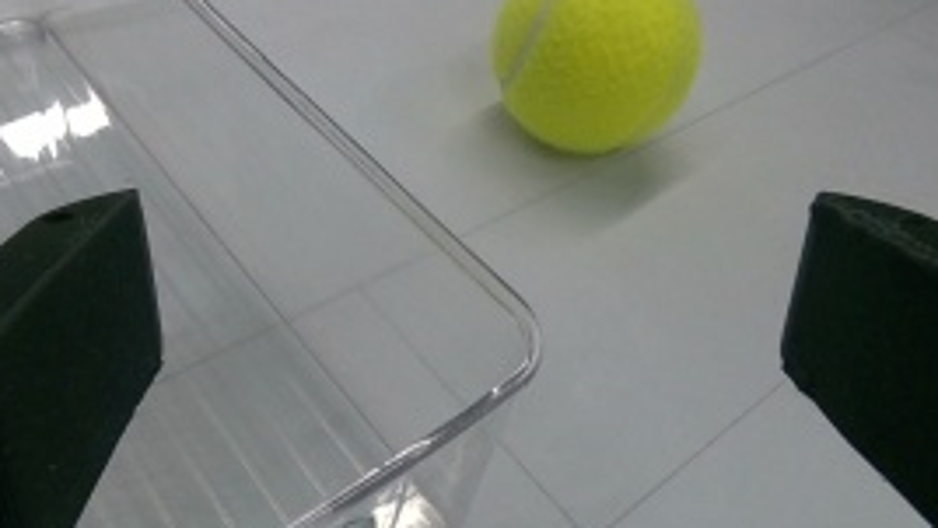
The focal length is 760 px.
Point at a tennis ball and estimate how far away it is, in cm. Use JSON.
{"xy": [596, 43], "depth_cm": 21.9}
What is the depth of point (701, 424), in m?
0.191
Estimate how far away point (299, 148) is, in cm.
14.8
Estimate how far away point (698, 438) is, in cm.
18.8
